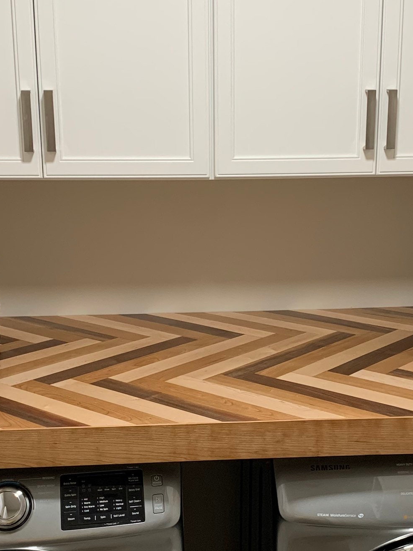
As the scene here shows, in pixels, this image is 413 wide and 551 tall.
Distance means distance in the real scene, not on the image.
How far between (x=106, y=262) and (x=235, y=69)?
0.66m

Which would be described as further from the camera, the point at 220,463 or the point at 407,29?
the point at 220,463

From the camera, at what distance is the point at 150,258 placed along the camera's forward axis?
239cm

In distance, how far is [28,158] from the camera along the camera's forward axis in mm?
2011

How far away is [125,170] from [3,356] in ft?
1.68

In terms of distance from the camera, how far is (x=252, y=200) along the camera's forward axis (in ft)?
7.81

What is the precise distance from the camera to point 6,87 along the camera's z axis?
78.1 inches

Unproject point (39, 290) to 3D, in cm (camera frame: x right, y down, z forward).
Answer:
(-45, 4, 238)

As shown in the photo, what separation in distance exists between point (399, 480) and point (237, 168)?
82 cm

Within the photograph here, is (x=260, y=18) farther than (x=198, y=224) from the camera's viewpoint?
No

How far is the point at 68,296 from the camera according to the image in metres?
2.39

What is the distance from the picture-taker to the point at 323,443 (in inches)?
63.7

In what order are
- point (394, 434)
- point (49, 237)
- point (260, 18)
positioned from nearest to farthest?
point (394, 434) < point (260, 18) < point (49, 237)

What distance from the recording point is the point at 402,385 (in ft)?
5.90

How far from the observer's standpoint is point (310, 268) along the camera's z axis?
2.42 meters

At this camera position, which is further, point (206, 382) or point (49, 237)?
point (49, 237)

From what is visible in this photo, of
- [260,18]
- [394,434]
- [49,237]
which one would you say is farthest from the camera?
[49,237]

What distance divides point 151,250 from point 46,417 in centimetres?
83

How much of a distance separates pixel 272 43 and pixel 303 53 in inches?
2.9

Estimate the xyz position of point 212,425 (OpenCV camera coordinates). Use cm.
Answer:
(1, 28, 160)

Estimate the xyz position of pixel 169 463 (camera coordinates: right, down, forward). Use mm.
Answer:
(-72, 368, 1685)

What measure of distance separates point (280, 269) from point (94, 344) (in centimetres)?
60

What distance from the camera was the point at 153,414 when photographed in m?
1.64
